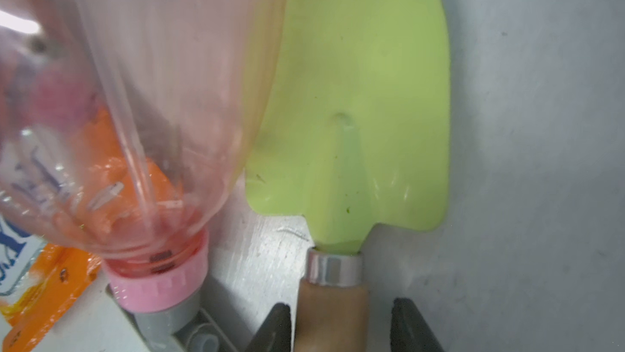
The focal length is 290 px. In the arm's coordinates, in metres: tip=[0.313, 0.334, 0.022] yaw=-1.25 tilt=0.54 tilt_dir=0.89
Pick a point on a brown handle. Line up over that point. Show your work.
Brown handle: at (332, 323)
Spot straight below the gripper: (321, 309)
Offset right in the image ≈ 0.005 m
Offset up in the image ≈ 0.000 m
Image right, in the arm's axes = (cos(yaw), sin(yaw)) = (cos(-1.25), sin(-1.25)) = (0.315, -0.949)
Image up, in the arm's axes = (-sin(yaw), cos(yaw)) = (0.949, 0.315)
Move = offset right * image right + offset up * image up = 0.005 * (0.315, -0.949) + 0.000 * (0.949, 0.315) = (0.002, -0.005) m
Target = tip + move = (0.313, 0.334) + (0.002, -0.005) = (0.315, 0.329) m
Distance to move = sqrt(0.002^2 + (-0.005)^2) = 0.005 m
Lined up before the move (within 0.02 m)? 0.005 < 0.02, so yes
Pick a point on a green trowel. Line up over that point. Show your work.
Green trowel: at (358, 57)
Spot straight below the gripper: (321, 309)
Offset right in the image ≈ 0.012 m
Offset up in the image ≈ 0.076 m
Image right, in the arm's axes = (cos(yaw), sin(yaw)) = (cos(-1.25), sin(-1.25)) = (0.315, -0.949)
Image up, in the arm's axes = (-sin(yaw), cos(yaw)) = (0.949, 0.315)
Move = offset right * image right + offset up * image up = 0.012 * (0.315, -0.949) + 0.076 * (0.949, 0.315) = (0.076, 0.013) m
Target = tip + move = (0.313, 0.334) + (0.076, 0.013) = (0.389, 0.347) m
Distance to move = sqrt(0.076^2 + 0.013^2) = 0.077 m
Lined up before the move (within 0.02 m)? 0.077 >= 0.02, so no
